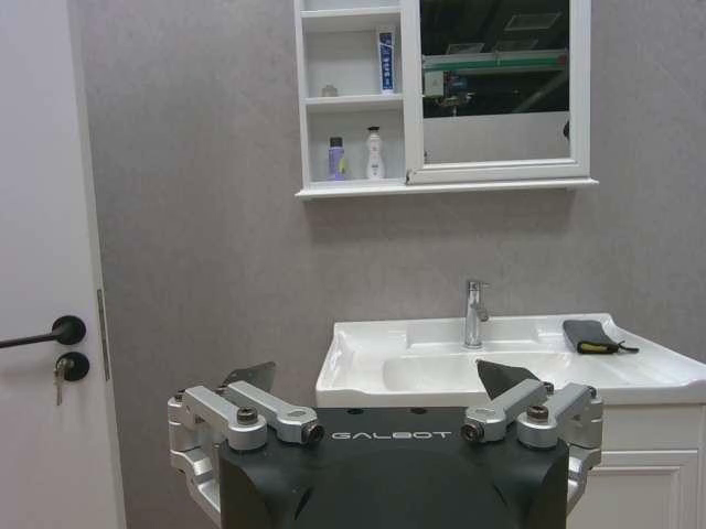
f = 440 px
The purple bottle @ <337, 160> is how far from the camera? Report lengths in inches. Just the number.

44.7

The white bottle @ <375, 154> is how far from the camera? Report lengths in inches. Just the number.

45.0

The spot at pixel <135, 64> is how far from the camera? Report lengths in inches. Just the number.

47.6

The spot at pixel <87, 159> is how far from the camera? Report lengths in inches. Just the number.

27.0

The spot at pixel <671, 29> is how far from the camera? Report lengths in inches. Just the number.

44.7

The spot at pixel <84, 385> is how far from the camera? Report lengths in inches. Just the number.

29.0

